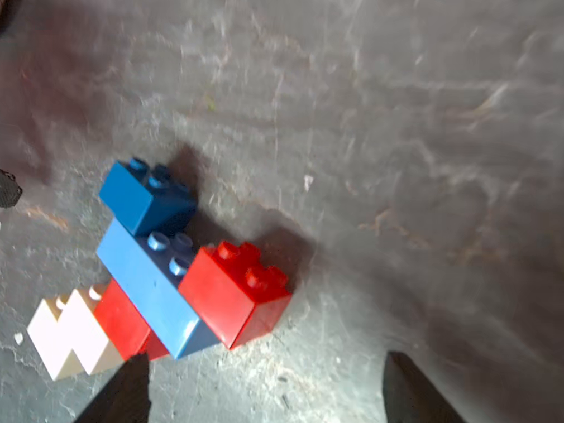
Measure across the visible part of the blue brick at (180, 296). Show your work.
True size ≈ 5.4 cm
Edge pixels: (135, 236), (215, 343)
Size in the image = √((215 - 135)² + (343 - 236)²) = 134 px
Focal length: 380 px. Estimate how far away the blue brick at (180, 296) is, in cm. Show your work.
Depth = focal length · true size / size in the image = 380 · 5.4 / 134 = 15.3 cm
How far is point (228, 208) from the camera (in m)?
0.181
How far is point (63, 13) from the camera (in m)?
0.280
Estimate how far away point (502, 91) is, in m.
0.132
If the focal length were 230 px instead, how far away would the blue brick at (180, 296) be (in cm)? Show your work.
Depth = focal length · true size / size in the image = 230 · 5.4 / 134 = 9.3 cm
